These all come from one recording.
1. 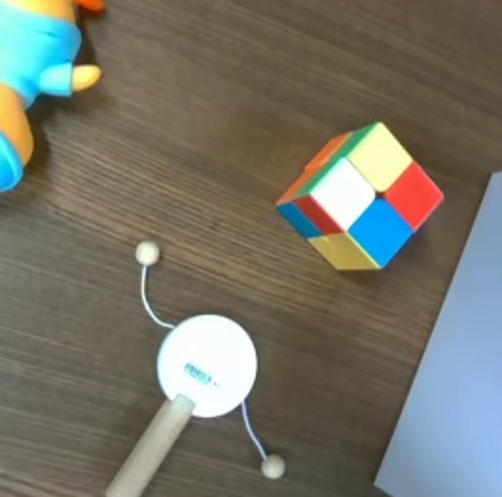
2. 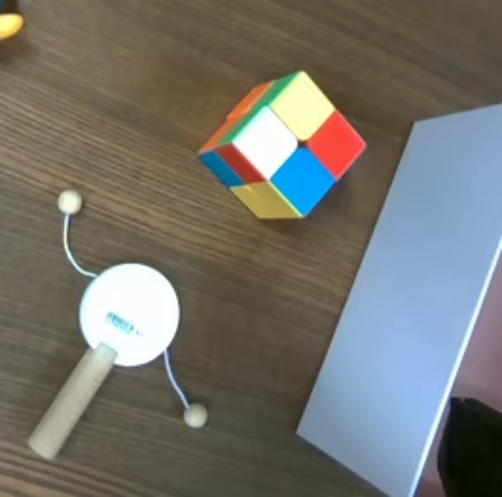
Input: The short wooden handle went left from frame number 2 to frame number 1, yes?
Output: no
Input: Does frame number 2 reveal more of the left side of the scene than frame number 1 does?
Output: no
